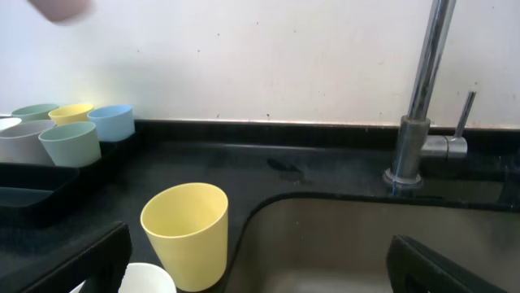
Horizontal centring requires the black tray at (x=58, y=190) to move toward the right.
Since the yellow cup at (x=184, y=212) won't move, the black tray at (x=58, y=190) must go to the right in the image to meet it.
